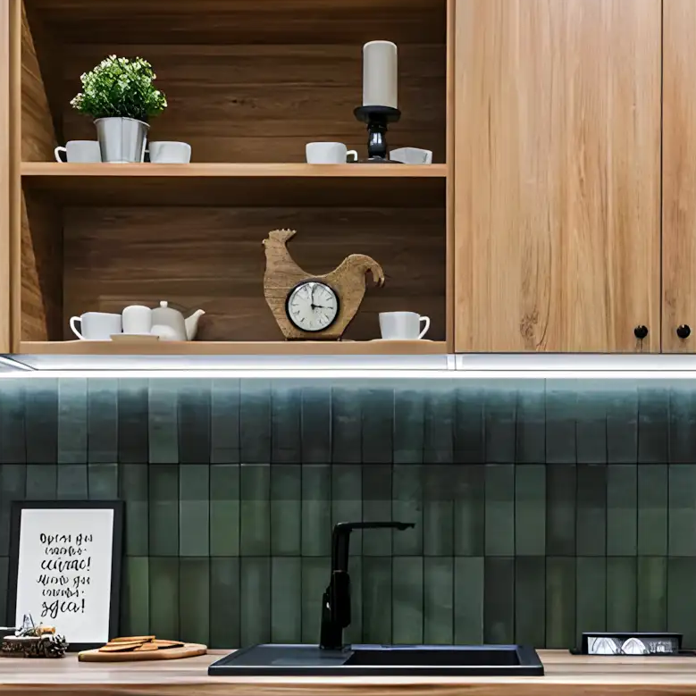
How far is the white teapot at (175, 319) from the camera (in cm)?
267.2
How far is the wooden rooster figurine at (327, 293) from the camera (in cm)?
266.0
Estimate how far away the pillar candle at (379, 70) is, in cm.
259.6
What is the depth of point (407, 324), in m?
2.605
